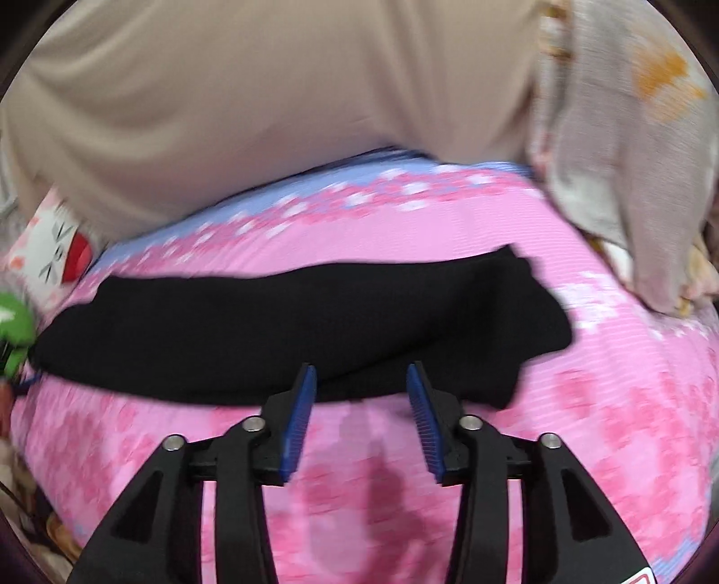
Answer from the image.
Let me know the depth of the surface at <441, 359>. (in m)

0.164 meters

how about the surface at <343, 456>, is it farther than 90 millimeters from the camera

yes

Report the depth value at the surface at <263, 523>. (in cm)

4.7 centimeters

